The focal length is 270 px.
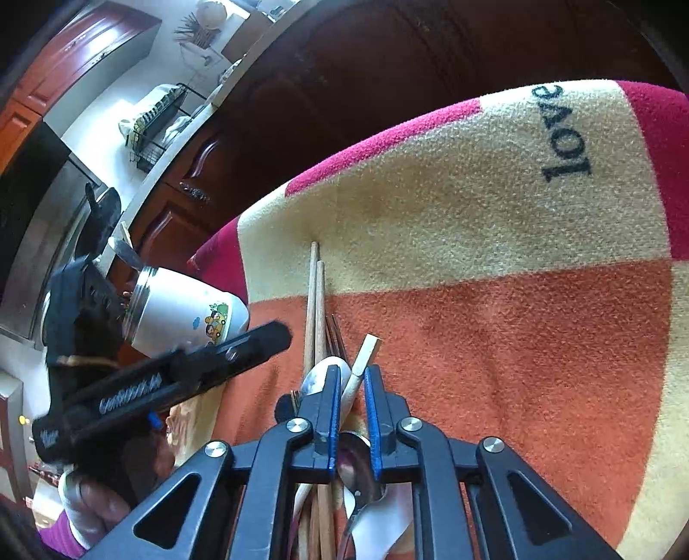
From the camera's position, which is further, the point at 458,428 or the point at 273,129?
the point at 273,129

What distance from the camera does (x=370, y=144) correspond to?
0.459 feet

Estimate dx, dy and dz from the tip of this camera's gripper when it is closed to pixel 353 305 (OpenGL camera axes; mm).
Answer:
(3, 37, -38)

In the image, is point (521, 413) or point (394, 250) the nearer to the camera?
point (521, 413)

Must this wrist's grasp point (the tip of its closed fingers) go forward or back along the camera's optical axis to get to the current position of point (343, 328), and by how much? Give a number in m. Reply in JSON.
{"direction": "forward", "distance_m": 0.040}

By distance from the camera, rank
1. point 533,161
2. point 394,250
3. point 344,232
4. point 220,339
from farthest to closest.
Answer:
1. point 220,339
2. point 344,232
3. point 394,250
4. point 533,161

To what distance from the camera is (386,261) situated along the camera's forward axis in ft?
0.497

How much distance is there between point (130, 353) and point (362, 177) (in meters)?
0.843

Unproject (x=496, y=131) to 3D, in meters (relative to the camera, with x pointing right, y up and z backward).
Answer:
(0.069, 0.081, -0.089)

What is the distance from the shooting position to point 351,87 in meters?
0.607

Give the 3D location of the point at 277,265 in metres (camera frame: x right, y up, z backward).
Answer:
(-0.061, 0.037, -0.227)

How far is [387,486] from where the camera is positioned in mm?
103

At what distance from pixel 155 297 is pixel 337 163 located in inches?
7.63

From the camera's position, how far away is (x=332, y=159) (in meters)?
0.165

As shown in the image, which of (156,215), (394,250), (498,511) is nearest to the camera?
(498,511)

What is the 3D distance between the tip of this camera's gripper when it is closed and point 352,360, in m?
0.028

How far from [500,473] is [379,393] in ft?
0.179

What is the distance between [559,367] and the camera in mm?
80

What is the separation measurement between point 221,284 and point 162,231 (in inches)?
23.22

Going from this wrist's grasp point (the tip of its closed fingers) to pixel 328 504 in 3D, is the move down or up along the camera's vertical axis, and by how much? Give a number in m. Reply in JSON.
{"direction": "down", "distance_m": 0.071}

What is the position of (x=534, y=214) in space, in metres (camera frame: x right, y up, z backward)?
(0.080, 0.039, -0.088)

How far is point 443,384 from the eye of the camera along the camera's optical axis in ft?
0.378

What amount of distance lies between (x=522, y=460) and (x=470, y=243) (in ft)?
0.310

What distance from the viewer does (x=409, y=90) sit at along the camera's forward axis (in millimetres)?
567

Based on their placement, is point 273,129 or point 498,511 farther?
point 273,129

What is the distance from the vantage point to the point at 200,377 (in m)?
0.096

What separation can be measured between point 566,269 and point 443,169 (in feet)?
0.245
